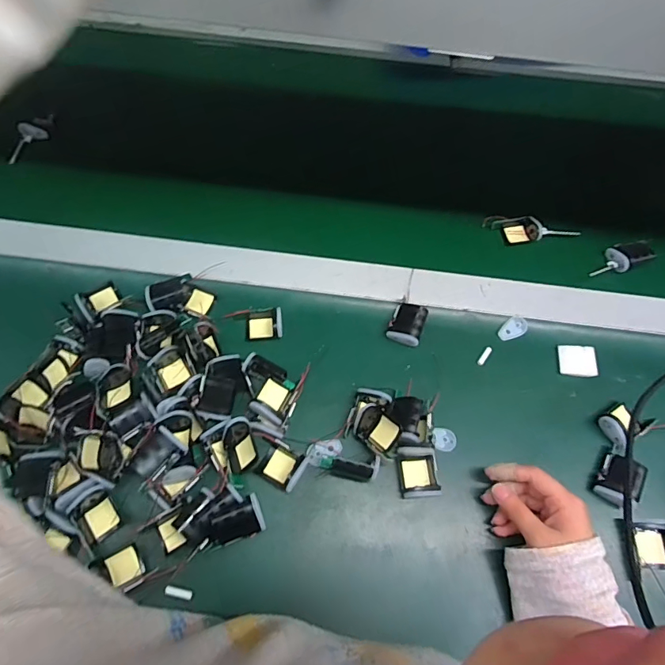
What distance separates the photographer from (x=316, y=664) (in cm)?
23.8

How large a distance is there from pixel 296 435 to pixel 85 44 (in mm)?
600

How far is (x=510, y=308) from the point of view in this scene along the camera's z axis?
52.0 cm

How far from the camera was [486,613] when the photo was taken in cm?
38.4

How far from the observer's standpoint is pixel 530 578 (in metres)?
0.36

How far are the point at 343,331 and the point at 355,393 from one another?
7.5 centimetres

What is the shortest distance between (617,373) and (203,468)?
44.7 cm

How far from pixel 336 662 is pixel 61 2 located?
323 mm

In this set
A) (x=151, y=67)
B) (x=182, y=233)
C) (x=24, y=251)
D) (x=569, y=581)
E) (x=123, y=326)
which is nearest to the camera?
(x=569, y=581)

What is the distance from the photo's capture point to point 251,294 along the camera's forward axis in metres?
0.51

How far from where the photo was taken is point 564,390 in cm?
48.4

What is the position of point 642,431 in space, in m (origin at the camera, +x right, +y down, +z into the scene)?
(0.323, 0.103, 0.463)

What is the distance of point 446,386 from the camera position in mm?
473

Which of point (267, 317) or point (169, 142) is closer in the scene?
point (267, 317)

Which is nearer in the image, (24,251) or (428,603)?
(428,603)

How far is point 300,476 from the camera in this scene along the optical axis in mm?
426

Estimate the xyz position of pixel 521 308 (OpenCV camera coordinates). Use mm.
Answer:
(220, -28, 519)

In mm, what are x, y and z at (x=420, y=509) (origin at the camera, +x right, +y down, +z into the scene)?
(83, 167, 420)

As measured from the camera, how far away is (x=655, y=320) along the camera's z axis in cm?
51.9

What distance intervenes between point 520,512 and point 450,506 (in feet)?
0.21

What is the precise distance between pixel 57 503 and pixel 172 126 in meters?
0.57

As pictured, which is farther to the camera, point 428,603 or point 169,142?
point 169,142

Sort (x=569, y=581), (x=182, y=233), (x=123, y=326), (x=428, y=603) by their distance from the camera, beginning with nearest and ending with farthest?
(x=569, y=581), (x=428, y=603), (x=123, y=326), (x=182, y=233)
